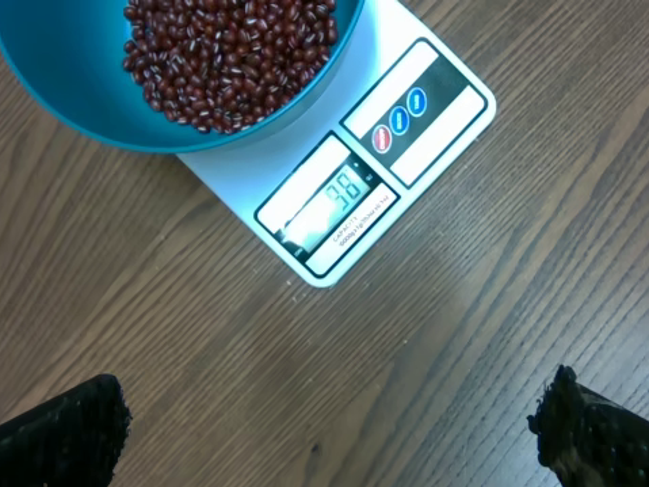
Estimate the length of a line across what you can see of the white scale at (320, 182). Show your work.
True size: about 15.1 cm
Edge pixels: (249, 226), (437, 38)
Size in pixels = sqrt((437 - 249)^2 + (226 - 38)^2) = 266 px
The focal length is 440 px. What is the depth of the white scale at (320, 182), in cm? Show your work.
Distance = focal length * true size / size in pixels = 440 * 15.1 / 266 = 25.0 cm
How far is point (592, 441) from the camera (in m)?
0.080
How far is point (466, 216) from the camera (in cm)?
26.4
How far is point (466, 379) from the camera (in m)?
0.263
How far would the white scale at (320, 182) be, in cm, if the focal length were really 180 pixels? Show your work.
Distance = focal length * true size / size in pixels = 180 * 15.1 / 266 = 10.2 cm
